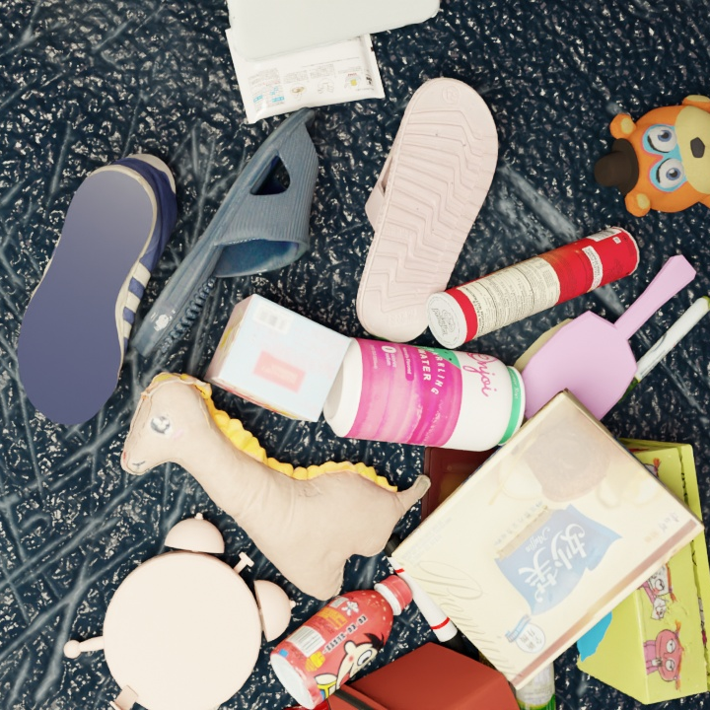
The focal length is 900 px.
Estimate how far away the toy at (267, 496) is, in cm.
77.7
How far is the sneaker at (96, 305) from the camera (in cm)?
77.5
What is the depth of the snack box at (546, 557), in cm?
76.7
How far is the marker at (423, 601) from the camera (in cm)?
84.2
